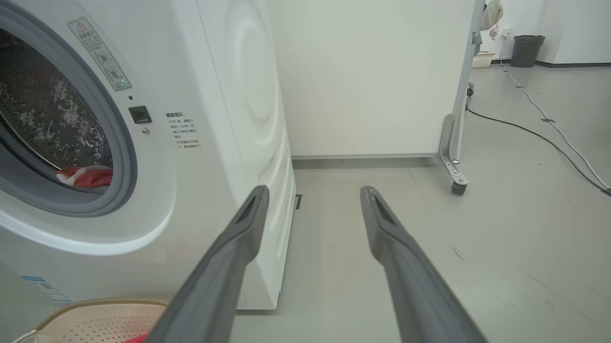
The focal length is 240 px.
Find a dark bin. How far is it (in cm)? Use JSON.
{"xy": [527, 49], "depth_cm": 215.7}
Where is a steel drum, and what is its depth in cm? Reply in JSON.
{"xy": [57, 114], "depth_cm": 53.0}
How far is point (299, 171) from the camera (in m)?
0.99
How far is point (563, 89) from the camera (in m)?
1.56
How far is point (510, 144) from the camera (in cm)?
101.7
